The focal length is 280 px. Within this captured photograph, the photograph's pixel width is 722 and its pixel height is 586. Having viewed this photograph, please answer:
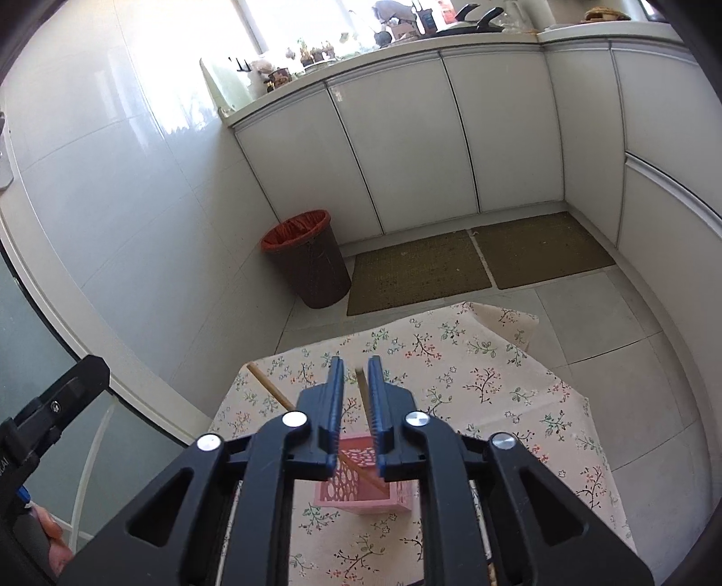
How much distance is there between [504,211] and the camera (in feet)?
3.22

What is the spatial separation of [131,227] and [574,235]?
140.3 centimetres

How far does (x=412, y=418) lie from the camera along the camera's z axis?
0.08m

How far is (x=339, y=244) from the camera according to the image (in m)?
1.17

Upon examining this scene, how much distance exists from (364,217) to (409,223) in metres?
0.18

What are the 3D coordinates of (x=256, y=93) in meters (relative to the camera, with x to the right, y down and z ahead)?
(-0.475, -0.971, 0.993)

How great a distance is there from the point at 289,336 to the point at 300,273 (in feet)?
0.76

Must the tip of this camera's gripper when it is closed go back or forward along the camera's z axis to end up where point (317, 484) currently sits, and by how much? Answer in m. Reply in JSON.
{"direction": "forward", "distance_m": 0.088}

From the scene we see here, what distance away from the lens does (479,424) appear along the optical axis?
0.30m

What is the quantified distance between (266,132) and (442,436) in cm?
107.7

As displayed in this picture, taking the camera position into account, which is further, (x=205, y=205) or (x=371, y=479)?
(x=205, y=205)

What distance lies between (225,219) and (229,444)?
873mm

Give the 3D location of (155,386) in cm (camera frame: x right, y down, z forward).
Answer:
(-35.1, 15.4, 37.5)

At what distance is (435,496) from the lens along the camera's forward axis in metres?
0.05

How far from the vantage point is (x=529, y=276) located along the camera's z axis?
77.1 cm

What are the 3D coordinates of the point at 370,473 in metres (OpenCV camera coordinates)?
(0.015, 0.182, 0.247)

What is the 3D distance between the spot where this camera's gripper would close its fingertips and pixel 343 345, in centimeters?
34.2

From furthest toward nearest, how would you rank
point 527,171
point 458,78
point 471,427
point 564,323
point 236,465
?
point 527,171 → point 458,78 → point 564,323 → point 471,427 → point 236,465

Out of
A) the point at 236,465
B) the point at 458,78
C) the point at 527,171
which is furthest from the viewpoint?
the point at 527,171

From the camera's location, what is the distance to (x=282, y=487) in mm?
53

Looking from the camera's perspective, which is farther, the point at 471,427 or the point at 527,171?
the point at 527,171

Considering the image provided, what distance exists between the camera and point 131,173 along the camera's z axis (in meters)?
0.46

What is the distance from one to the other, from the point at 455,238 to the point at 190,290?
96.2cm

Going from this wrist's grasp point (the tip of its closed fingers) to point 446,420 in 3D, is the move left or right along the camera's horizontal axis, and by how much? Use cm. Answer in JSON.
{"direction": "right", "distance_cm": 11.4}

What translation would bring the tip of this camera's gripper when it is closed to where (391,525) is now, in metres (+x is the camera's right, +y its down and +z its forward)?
(0.039, 0.224, 0.108)

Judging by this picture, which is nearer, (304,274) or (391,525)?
(391,525)

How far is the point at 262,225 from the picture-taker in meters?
0.99
